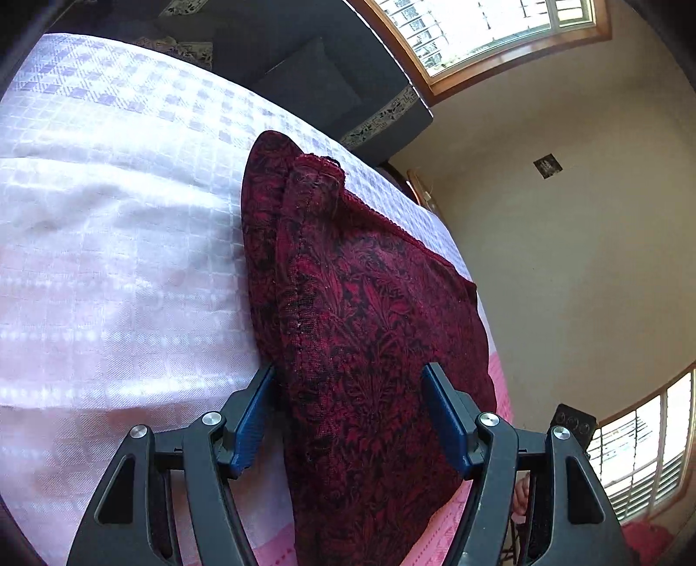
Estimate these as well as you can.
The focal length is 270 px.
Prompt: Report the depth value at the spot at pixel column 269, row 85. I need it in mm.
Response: 687 millimetres

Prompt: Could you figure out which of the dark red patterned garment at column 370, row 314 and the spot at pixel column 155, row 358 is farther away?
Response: The dark red patterned garment at column 370, row 314

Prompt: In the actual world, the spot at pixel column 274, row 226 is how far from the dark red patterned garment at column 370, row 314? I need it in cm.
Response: 6.3 centimetres

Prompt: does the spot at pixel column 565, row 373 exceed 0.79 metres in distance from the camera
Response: Yes

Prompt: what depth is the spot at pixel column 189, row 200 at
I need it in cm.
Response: 12.1 centimetres

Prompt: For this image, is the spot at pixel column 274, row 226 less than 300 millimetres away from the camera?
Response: Yes

